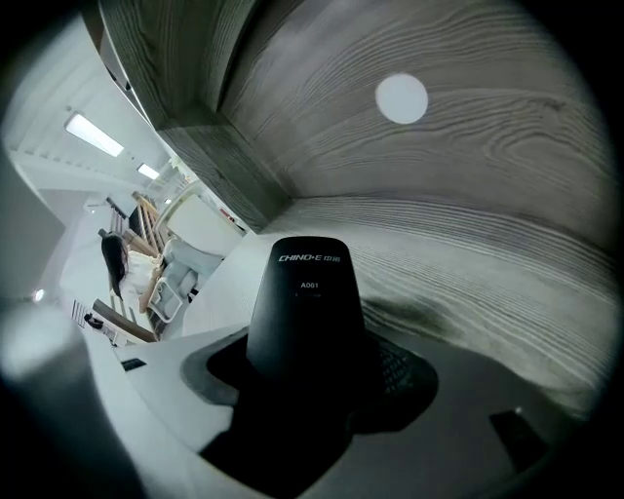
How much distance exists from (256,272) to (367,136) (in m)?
0.255

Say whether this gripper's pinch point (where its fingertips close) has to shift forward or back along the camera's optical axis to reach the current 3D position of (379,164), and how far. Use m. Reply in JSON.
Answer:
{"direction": "forward", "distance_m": 0.045}

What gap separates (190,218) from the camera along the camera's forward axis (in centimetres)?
78.4

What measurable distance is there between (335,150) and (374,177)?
6.4 centimetres

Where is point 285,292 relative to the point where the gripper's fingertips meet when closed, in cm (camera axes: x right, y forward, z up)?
(-1.0, -1.0, 2.5)

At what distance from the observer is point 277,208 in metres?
0.360

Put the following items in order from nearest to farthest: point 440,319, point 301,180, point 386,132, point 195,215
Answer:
point 440,319 → point 386,132 → point 301,180 → point 195,215

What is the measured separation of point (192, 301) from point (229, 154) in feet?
1.311

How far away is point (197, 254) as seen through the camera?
828mm

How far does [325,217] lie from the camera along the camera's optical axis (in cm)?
24.1

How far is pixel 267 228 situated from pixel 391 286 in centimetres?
29.8

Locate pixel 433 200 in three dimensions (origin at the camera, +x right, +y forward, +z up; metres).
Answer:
(0.145, 0.137, 0.060)

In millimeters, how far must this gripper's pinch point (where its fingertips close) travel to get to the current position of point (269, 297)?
31

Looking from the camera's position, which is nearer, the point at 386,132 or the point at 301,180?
the point at 386,132

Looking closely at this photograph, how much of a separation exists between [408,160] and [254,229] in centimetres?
32.9

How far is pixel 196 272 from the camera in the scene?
92.5 centimetres

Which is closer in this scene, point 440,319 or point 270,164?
point 440,319

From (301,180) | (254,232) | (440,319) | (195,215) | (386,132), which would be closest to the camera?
(440,319)

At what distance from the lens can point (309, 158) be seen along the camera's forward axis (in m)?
0.215

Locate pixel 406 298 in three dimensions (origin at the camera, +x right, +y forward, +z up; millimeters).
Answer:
(79, 104, -39)

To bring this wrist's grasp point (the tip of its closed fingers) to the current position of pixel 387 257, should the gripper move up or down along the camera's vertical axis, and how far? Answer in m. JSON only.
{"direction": "up", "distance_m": 0.047}

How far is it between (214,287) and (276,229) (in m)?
0.208

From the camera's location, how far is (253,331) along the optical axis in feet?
0.293

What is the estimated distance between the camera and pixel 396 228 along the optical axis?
15.2 cm

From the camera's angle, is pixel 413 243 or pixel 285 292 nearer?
pixel 285 292

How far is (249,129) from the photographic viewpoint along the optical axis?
226mm

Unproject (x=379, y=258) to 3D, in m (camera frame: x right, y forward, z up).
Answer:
(0.072, 0.141, -0.007)
